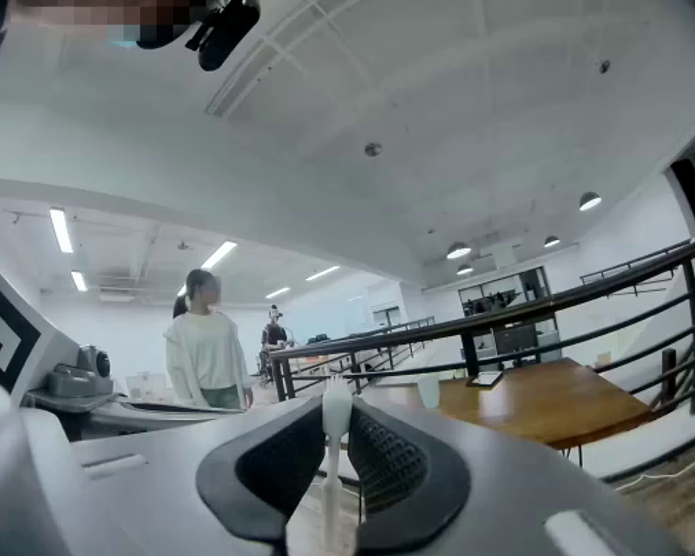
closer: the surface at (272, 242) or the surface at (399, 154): the surface at (272, 242)
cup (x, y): (427, 391)
